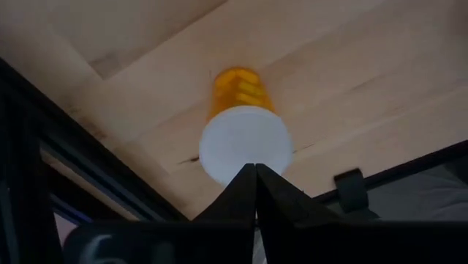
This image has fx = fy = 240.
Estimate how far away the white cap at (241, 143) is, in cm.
11.5
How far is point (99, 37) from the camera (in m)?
0.14
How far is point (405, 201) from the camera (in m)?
0.25
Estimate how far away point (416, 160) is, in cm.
21.9
